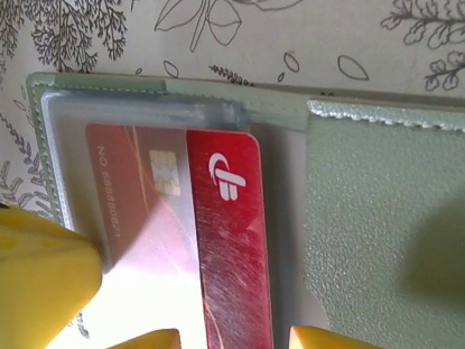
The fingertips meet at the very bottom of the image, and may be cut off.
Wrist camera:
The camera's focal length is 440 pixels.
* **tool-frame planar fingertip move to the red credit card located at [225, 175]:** Left: 2 mm; up: 32 mm
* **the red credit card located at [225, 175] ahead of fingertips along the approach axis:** 19 mm
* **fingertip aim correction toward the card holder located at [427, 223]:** Right: 35 mm; up: 30 mm
